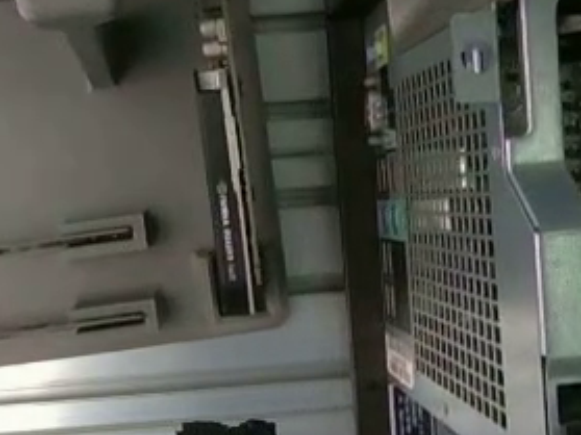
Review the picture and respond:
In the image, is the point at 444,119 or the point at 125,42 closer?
the point at 444,119

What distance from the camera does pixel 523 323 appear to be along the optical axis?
223mm

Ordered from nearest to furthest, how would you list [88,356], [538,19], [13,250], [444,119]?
[538,19] < [444,119] < [13,250] < [88,356]

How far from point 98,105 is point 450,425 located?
7.57 inches

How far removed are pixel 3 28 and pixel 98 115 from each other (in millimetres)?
57

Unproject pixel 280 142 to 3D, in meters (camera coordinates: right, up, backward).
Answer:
(-0.005, 0.034, -0.375)

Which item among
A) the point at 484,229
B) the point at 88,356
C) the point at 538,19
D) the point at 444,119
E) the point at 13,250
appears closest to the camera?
the point at 538,19

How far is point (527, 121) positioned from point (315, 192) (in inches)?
6.16

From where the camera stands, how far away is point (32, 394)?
360mm

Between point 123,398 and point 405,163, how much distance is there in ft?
0.534

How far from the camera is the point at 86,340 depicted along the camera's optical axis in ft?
1.147

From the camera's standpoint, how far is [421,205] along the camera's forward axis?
0.303 m

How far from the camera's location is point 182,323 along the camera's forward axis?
356mm

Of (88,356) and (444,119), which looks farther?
(88,356)

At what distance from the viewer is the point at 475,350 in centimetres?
26.2

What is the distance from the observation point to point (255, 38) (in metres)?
0.371

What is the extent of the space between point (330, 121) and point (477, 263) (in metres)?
0.140

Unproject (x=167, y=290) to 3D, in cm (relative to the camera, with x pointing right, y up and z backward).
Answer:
(-5.4, -3.2, -35.3)

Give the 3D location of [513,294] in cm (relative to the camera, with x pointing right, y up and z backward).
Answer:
(5.8, -2.0, -22.8)

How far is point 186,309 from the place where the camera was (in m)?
0.355

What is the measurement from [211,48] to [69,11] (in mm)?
86

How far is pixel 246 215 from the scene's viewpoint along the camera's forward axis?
29.1 cm

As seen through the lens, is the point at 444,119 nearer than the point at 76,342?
Yes
